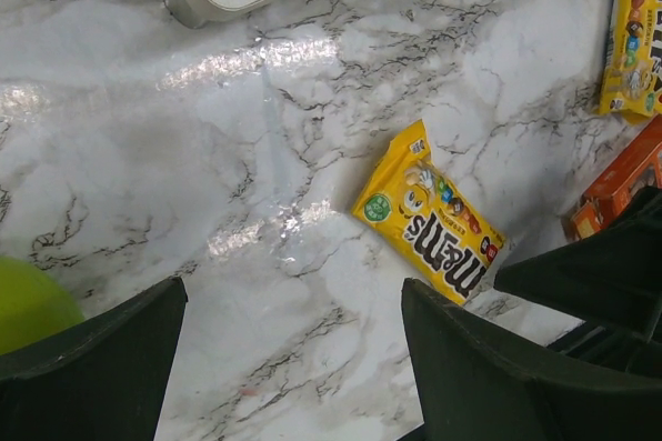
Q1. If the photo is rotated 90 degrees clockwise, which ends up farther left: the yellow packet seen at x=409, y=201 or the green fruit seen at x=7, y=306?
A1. The green fruit.

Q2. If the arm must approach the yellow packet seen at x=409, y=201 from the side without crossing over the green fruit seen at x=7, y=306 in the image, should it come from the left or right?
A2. Right.

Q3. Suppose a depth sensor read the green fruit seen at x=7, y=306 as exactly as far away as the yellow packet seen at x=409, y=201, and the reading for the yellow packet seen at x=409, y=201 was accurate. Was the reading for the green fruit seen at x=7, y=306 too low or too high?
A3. Too high.

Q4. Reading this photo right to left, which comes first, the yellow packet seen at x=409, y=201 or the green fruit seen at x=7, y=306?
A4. The yellow packet.

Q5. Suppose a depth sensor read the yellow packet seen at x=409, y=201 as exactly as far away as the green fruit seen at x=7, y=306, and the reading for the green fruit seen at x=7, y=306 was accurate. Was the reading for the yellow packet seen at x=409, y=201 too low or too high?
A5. Too low.

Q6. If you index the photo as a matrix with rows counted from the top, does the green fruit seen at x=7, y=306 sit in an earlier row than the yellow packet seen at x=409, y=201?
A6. No.

